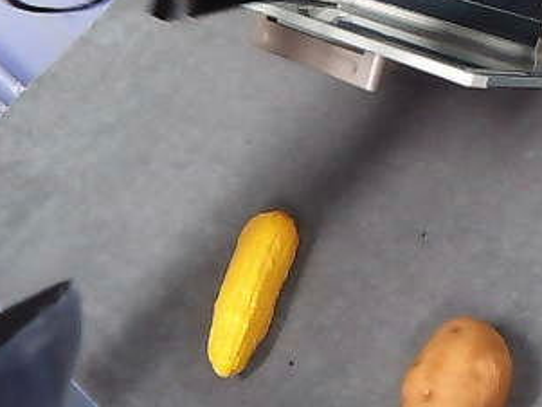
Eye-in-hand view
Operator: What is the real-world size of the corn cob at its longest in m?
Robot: 0.133 meters
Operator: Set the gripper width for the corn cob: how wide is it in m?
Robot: 0.047 meters
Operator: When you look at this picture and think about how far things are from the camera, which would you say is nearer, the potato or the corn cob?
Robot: The potato
